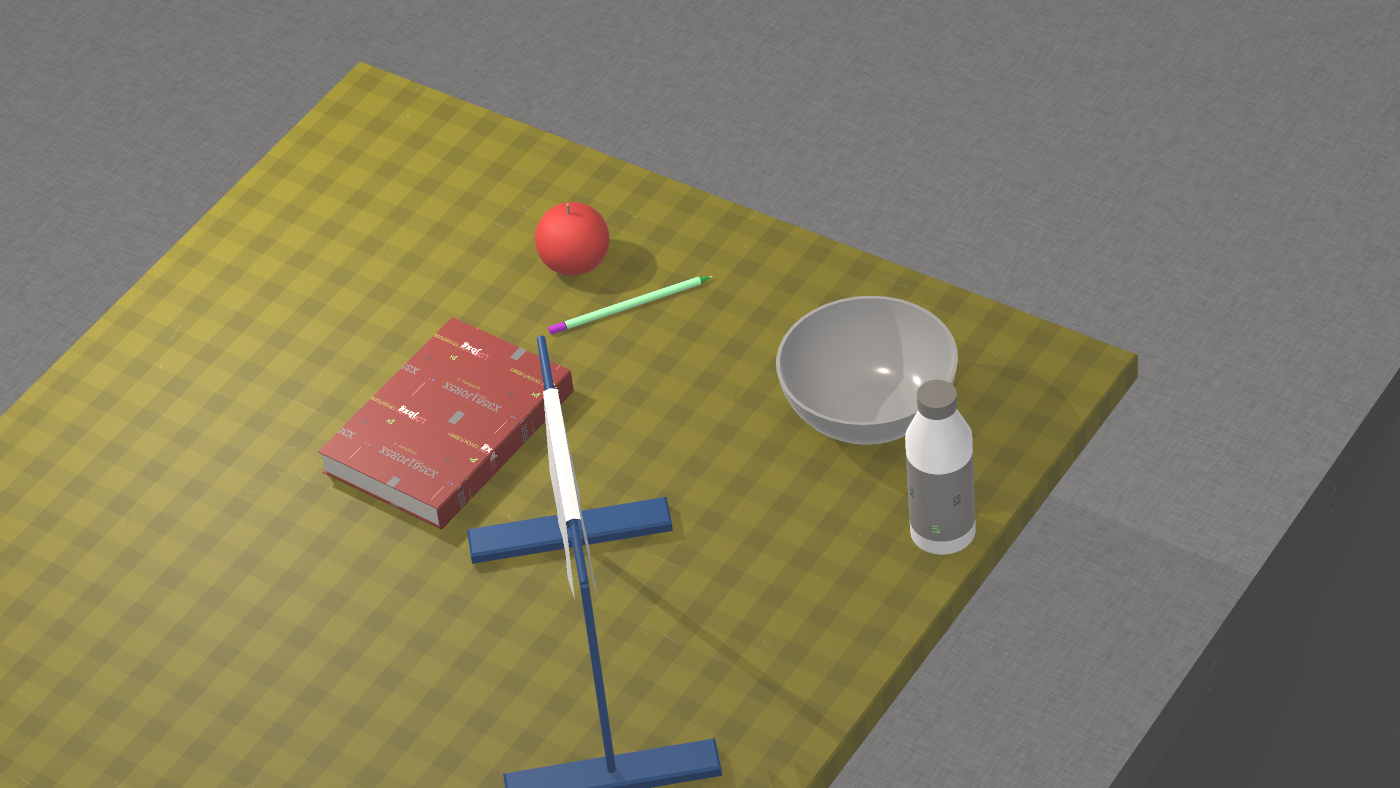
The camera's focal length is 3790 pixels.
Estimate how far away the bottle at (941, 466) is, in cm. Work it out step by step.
Physical size: about 4.9 cm
Edges: (907, 468), (972, 465)
Size in the image = sqrt((972 - 907)^2 + (468 - 465)^2) = 65 px
Depth = focal length * physical size / size in the image = 3790 * 4.9 / 65 = 285.7 cm
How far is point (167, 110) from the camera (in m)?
4.453
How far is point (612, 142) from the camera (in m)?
4.354
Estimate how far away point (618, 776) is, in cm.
280.7
